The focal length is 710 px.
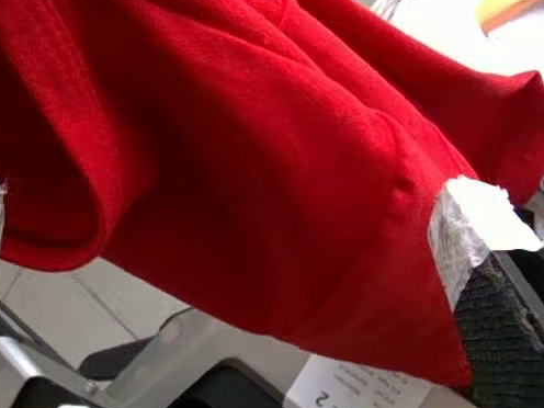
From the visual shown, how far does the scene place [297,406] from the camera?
0.645 meters

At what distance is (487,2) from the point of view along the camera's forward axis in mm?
558

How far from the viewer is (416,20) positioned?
0.599m

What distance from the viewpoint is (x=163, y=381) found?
2.388ft

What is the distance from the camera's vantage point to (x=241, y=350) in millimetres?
702

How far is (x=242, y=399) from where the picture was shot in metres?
0.672
